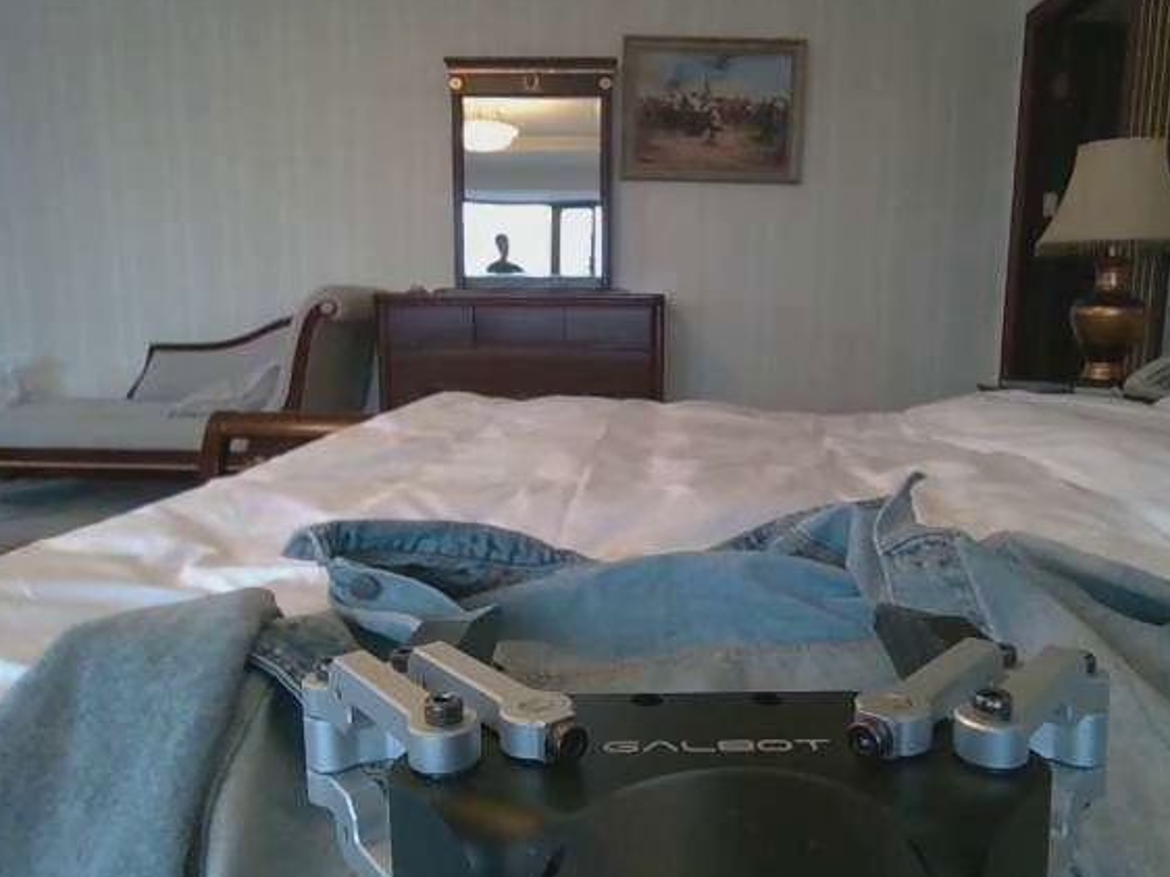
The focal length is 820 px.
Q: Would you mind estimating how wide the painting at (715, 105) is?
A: The width across the painting at (715, 105) works out to 0.78 m.
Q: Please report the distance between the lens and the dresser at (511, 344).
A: The estimated depth of the dresser at (511, 344) from the camera is 3.30 m.
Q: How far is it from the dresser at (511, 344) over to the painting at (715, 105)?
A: The segment joining the dresser at (511, 344) and the painting at (715, 105) has a length of 1.41 m.
